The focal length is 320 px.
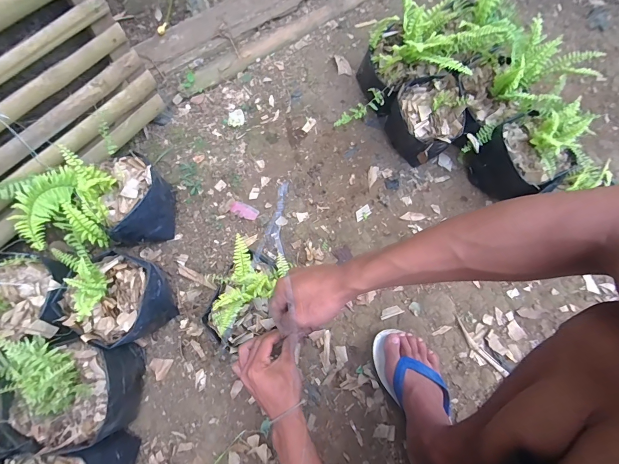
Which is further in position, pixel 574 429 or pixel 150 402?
pixel 150 402

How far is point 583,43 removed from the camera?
900 mm

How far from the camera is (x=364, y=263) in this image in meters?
0.353

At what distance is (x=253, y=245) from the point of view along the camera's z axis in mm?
691

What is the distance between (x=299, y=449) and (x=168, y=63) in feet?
2.780

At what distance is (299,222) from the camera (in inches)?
27.73

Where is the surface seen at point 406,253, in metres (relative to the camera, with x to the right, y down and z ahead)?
(0.101, 0.022, 0.333)

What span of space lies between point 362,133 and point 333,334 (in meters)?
0.482

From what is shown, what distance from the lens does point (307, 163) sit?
2.497 feet

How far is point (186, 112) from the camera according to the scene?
2.607ft

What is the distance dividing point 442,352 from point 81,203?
709 millimetres

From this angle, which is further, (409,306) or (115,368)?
(409,306)

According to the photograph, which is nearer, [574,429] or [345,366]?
[574,429]

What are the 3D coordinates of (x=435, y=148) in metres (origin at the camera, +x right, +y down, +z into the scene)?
(0.283, -0.187, 0.719)

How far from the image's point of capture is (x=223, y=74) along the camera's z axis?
81.8cm

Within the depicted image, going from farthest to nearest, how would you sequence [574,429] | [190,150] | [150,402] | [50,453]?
[190,150]
[150,402]
[50,453]
[574,429]

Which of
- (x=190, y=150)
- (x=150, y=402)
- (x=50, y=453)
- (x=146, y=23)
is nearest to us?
(x=50, y=453)

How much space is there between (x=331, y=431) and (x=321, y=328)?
0.602 ft

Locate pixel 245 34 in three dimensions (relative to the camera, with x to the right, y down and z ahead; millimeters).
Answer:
(-163, -501, 810)

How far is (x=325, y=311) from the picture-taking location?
0.374 metres

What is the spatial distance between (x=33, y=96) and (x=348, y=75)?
64.6 cm

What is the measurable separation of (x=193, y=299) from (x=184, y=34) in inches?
25.63

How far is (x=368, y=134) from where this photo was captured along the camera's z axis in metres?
0.794
